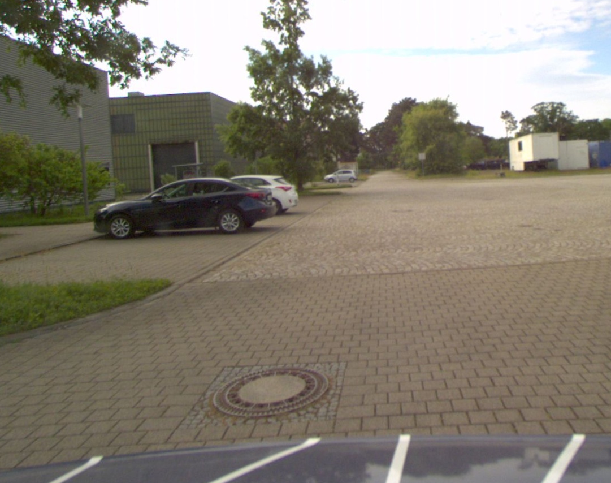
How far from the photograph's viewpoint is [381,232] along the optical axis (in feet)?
42.4

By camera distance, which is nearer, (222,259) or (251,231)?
(222,259)

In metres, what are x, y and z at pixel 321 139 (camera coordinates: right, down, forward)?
(1.20, -6.37, 32.22)

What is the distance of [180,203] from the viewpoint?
13630 millimetres

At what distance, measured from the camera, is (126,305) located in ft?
23.0

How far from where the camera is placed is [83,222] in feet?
64.2

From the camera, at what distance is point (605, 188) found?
2326cm

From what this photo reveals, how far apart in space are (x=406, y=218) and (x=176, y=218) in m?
7.10

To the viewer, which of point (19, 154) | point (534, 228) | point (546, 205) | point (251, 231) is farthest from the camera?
point (546, 205)

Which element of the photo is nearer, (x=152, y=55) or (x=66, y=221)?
(x=152, y=55)

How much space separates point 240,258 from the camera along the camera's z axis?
411 inches

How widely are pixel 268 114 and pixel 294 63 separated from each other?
520 cm

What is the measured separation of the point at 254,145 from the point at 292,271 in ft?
80.9

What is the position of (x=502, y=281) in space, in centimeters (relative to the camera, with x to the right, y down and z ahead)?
(272, 56, 676)

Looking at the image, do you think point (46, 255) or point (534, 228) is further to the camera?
point (46, 255)

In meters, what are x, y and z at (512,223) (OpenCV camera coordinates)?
(5.61, -0.45, 13.08)

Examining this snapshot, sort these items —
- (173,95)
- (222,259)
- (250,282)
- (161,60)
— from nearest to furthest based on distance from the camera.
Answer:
1. (250,282)
2. (161,60)
3. (222,259)
4. (173,95)

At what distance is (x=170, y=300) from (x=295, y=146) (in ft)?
86.9

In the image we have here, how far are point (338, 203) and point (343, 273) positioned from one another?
1737cm

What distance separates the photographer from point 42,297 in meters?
7.71

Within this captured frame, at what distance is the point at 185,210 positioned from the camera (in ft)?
44.5

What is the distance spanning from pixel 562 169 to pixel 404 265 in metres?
42.2

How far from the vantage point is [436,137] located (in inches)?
2390
